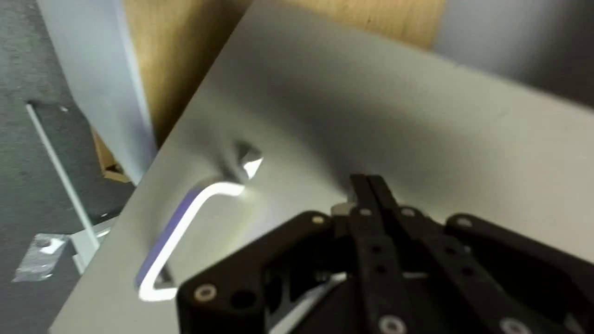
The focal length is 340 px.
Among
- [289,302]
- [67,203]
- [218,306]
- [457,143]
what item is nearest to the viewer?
[218,306]

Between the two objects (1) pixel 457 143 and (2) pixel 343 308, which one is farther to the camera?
(1) pixel 457 143

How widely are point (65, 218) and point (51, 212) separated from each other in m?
0.061

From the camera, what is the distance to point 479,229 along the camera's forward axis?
0.109m

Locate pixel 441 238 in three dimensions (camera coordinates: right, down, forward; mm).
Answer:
(42, 21, 101)

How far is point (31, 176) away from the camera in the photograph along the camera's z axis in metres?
1.279

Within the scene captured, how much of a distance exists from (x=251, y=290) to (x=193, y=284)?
0.015 m

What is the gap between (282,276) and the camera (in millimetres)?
104

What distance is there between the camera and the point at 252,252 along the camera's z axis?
0.100m

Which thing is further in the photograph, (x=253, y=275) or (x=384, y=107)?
(x=384, y=107)

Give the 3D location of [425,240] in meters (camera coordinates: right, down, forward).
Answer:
(0.037, 0.021, 0.099)

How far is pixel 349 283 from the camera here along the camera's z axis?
9.2 centimetres

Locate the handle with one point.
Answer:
(178,237)

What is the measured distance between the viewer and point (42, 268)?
4.927 ft

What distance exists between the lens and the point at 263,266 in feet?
0.309

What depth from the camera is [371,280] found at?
8.2cm

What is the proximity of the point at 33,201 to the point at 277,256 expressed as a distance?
1.613 metres

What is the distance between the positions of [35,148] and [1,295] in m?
0.738
